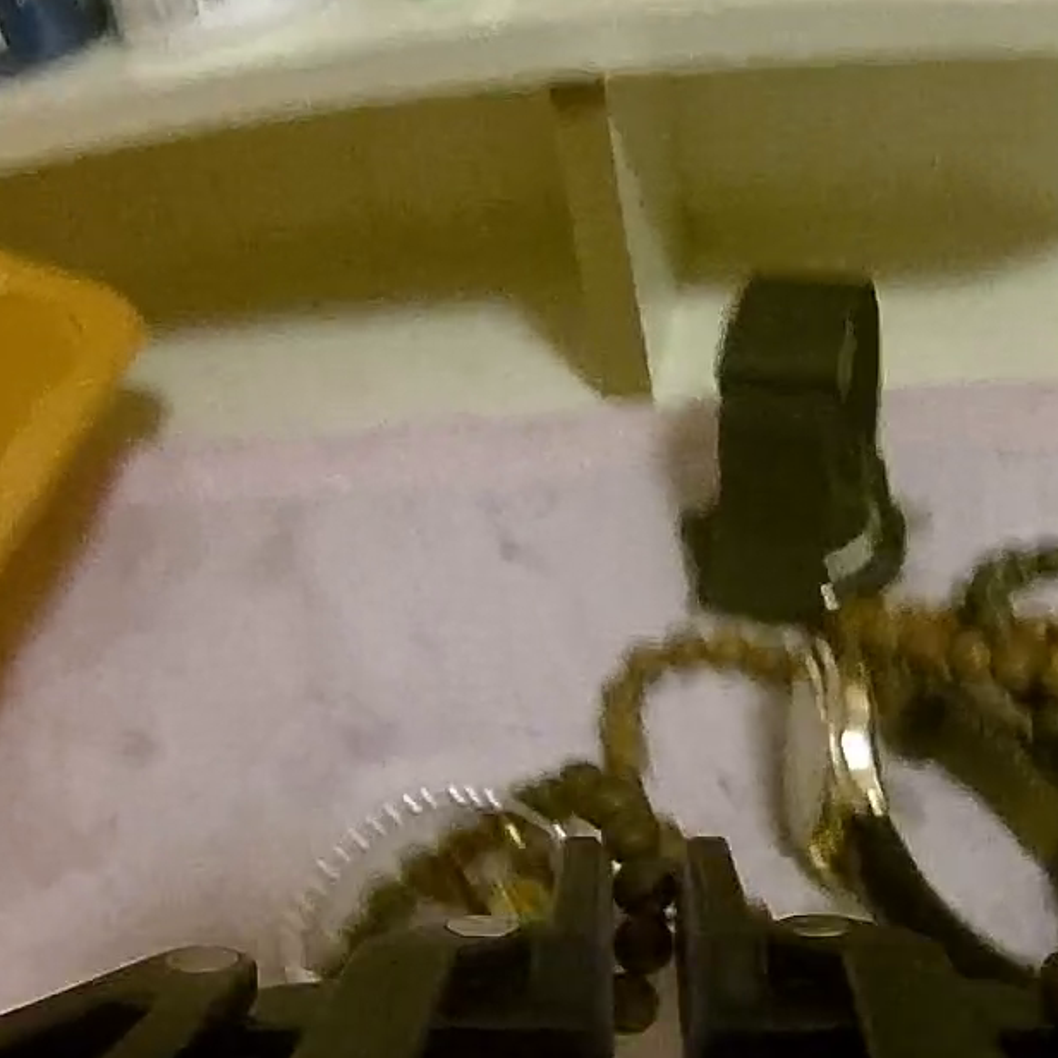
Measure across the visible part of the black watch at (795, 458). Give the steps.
Real size: about 6.5 cm
Endpoints: (795, 275), (795, 624)
Size in pixels = 624 - 275 = 349 px
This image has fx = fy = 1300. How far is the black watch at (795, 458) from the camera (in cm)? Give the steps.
Distance = focal length * real size / size in pixels = 1300 * 6.5 / 349 = 24.2 cm
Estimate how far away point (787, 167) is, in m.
0.35
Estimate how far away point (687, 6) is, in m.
0.24
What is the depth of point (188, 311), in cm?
38.6
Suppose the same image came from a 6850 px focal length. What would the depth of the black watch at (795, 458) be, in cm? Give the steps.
Distance = focal length * real size / size in pixels = 6850 * 6.5 / 349 = 127.6 cm
